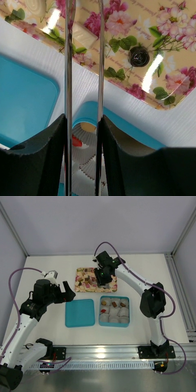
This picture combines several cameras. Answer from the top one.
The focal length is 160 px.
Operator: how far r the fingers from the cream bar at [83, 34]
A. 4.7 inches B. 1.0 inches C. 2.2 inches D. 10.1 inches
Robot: A
